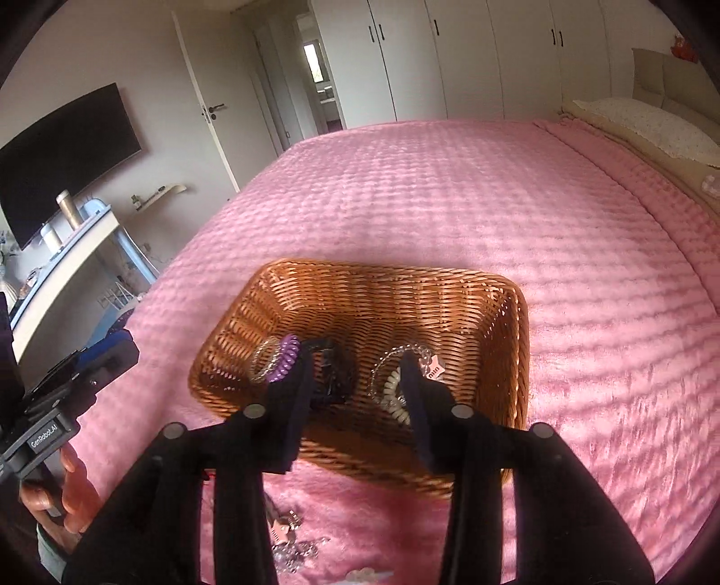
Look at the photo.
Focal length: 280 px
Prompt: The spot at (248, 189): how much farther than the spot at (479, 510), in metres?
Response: 0.734m

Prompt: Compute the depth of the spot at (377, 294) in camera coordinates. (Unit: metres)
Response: 0.289m

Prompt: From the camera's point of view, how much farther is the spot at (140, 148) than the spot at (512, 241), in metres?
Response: 0.772m

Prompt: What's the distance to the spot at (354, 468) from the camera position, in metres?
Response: 0.150m

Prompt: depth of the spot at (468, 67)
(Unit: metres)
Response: 1.234m

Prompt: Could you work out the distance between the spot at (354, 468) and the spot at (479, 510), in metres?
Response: 0.124m

